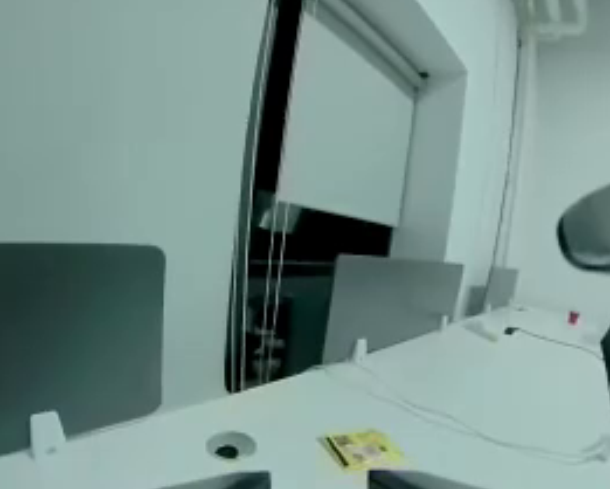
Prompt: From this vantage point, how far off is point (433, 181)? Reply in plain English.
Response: Point (433, 181) is at a depth of 1.34m.

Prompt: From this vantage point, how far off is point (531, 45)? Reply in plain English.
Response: Point (531, 45) is at a depth of 2.12m.

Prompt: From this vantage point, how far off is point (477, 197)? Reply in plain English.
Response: Point (477, 197) is at a depth of 1.55m.

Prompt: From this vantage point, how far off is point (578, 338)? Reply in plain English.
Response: Point (578, 338) is at a depth of 1.32m.

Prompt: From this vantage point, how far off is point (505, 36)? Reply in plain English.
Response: Point (505, 36) is at a depth of 1.84m.

